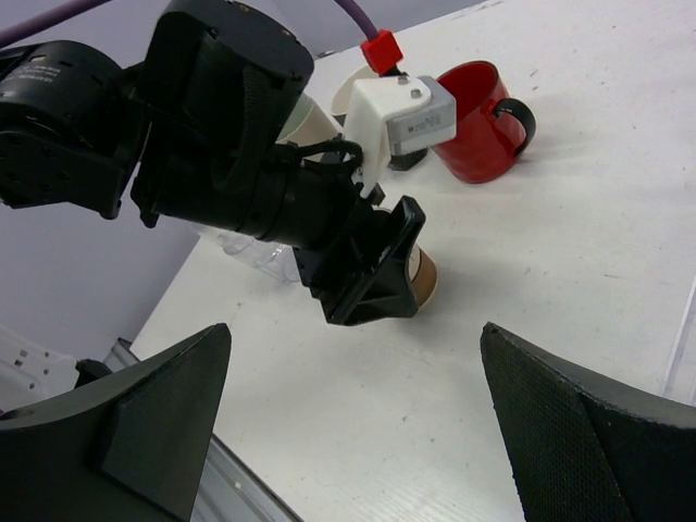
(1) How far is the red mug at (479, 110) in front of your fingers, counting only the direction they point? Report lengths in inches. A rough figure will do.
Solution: 10
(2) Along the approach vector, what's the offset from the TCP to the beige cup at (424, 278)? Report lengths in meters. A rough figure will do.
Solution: 0.16
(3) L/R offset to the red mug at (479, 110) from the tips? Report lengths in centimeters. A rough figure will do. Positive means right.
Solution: 11
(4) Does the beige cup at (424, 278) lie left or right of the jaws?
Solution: right
